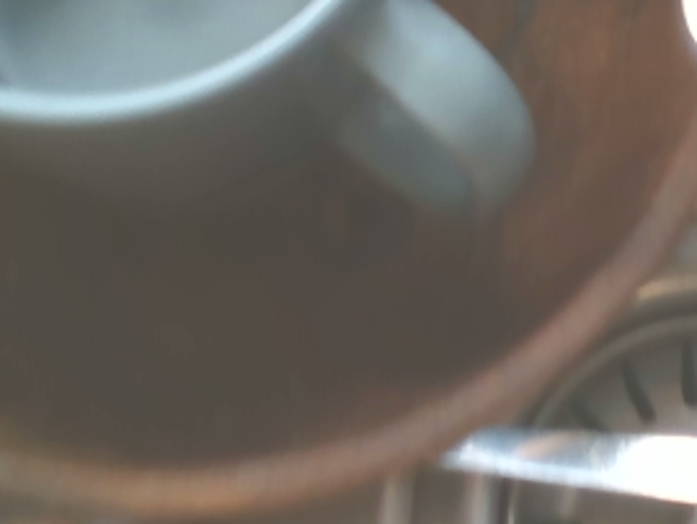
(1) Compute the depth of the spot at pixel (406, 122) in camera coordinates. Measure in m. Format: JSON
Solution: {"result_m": 0.223}
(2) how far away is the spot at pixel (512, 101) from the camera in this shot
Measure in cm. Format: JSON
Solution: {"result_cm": 21.1}
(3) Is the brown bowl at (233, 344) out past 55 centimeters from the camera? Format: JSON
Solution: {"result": false}
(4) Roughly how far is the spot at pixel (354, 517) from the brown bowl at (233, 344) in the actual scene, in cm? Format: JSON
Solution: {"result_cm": 3.7}
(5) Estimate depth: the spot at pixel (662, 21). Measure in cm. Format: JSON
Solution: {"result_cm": 26.3}
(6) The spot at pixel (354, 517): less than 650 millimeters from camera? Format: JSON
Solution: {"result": true}
